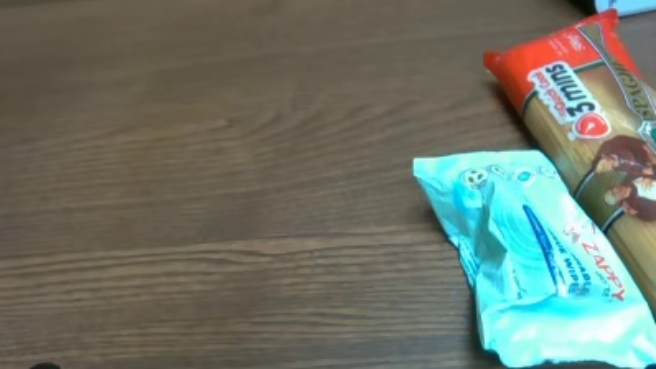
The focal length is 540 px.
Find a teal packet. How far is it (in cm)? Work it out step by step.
Pixel: (562, 308)
Endpoints: (475, 295), (604, 234)
Apparent size = √((604 − 475)² + (295 − 234)²) = 143 px
True size ≈ 6.8 cm
Distance from the camera = focal length × true size ÷ apparent size = 540 × 6.8 ÷ 143 = 25.7 cm
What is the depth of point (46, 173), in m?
0.376
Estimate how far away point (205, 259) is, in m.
0.305
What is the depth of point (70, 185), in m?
0.365
